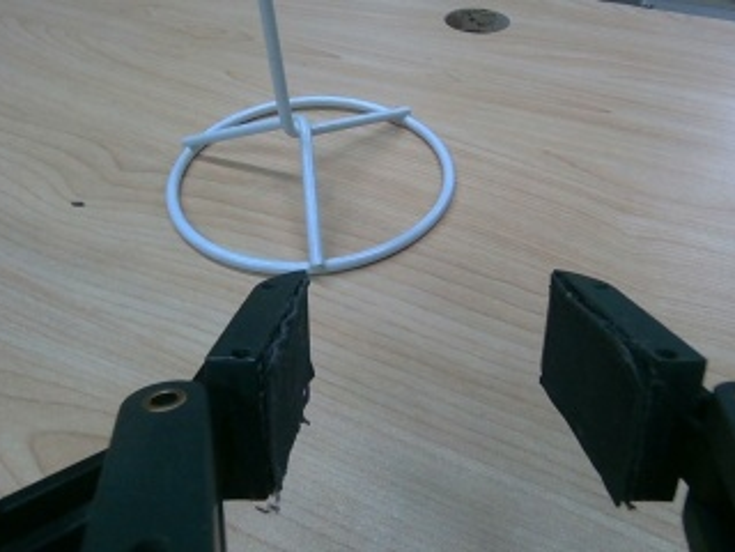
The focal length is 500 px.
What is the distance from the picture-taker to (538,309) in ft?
0.60

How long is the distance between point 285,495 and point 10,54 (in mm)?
372

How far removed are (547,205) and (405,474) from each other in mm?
139

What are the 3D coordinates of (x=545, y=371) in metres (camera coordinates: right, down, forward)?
(0.038, 0.020, 0.106)

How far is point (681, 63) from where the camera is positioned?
1.048 feet

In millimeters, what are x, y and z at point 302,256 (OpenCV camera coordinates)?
(-27, -8, 206)

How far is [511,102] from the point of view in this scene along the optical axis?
289 mm

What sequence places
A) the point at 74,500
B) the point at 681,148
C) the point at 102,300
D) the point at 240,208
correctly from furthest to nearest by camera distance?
1. the point at 681,148
2. the point at 240,208
3. the point at 102,300
4. the point at 74,500

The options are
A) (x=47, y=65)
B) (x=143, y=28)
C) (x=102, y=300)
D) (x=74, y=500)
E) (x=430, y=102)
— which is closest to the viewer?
(x=74, y=500)

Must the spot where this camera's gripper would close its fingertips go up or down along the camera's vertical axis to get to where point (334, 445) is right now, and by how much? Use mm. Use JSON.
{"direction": "down", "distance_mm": 44}

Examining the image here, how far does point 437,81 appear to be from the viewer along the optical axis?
0.31 metres

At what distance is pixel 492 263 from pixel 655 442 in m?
0.13

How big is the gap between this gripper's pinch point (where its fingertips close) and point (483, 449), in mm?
62

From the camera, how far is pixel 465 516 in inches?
5.35

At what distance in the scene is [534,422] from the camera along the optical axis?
154 millimetres

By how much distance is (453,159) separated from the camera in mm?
251

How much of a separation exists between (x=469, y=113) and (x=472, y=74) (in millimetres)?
50

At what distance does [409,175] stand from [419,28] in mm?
182

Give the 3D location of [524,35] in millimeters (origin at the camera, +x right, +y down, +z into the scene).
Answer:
(113, -172, 352)

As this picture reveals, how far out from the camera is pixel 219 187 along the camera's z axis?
23.9cm

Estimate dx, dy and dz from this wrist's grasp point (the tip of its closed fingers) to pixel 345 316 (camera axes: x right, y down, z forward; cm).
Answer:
(-2.1, 0.8, 7.2)

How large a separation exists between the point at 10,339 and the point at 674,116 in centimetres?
33.5

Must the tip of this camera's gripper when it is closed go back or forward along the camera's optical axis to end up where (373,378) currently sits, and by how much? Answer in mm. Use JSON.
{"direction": "forward", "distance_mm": 54}

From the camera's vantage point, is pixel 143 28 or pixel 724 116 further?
pixel 143 28

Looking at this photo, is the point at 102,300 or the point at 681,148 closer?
the point at 102,300

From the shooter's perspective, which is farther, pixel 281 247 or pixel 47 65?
pixel 47 65

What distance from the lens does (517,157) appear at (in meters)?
0.25
